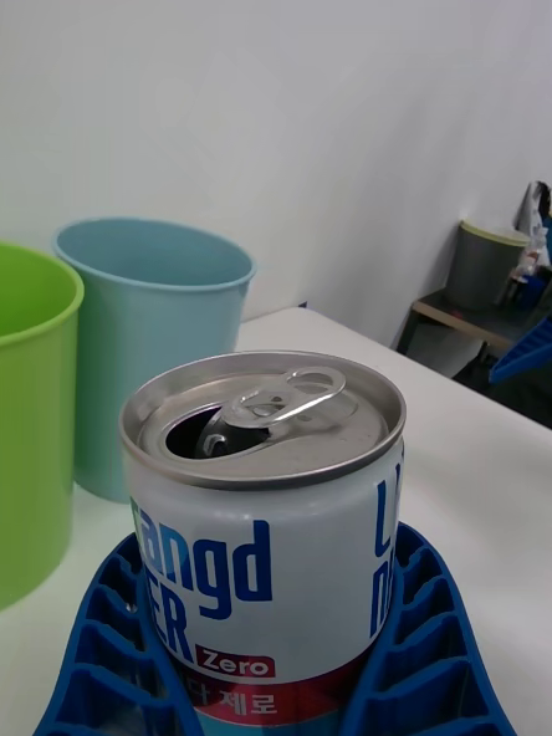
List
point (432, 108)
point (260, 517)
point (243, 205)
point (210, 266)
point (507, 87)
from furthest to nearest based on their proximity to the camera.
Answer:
point (507, 87) → point (432, 108) → point (243, 205) → point (210, 266) → point (260, 517)

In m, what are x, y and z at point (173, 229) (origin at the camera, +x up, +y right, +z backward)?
(0.134, -0.099, -0.470)

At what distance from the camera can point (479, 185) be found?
1.446m

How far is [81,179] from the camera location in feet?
1.635

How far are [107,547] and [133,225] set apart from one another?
28.8cm

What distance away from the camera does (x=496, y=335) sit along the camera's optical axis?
1380 millimetres

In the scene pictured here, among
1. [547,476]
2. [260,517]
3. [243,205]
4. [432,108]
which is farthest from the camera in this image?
[432,108]

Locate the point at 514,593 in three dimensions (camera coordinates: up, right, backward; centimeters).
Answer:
(-20.4, 21.5, -43.7)

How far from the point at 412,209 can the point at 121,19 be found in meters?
0.845

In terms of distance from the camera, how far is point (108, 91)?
1.569ft

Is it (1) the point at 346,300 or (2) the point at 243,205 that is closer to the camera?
(2) the point at 243,205

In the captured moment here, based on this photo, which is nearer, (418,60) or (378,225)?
(418,60)

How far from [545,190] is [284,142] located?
180.4 cm

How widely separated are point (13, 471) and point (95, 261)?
0.217m

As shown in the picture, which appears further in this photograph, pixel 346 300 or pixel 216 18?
pixel 346 300

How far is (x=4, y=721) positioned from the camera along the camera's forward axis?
11.37 inches

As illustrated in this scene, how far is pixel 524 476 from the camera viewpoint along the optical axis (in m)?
0.597

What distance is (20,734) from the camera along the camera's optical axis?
28.5cm

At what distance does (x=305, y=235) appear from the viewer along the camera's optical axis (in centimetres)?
86.1

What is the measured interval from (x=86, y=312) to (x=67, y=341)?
6.8 cm

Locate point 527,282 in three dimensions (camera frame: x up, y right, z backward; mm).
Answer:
(275, 812, -1566)

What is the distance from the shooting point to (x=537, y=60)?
52.44 inches

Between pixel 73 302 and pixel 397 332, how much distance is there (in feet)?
4.249
